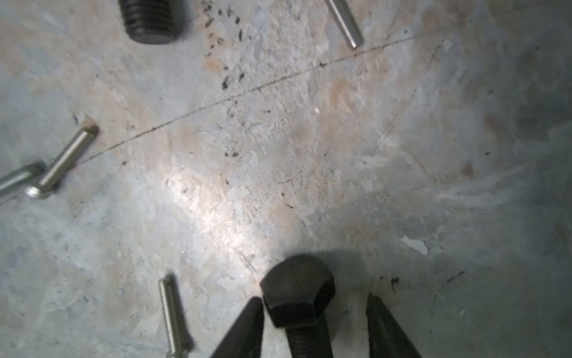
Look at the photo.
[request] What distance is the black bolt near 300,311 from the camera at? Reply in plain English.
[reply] The estimated depth of the black bolt near 300,311 from the camera is 8.1 centimetres.
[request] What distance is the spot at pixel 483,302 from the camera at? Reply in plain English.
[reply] The estimated depth of the spot at pixel 483,302 from the camera is 9.0 centimetres.
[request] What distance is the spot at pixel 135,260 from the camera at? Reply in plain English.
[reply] The estimated depth of the spot at pixel 135,260 from the camera is 11.3 centimetres.
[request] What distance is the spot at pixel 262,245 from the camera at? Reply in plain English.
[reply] The estimated depth of the spot at pixel 262,245 from the camera is 10.3 centimetres.
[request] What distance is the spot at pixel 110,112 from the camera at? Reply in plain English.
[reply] The estimated depth of the spot at pixel 110,112 from the camera is 10.7 centimetres.
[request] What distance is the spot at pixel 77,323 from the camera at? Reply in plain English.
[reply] The estimated depth of the spot at pixel 77,323 from the camera is 12.3 centimetres.
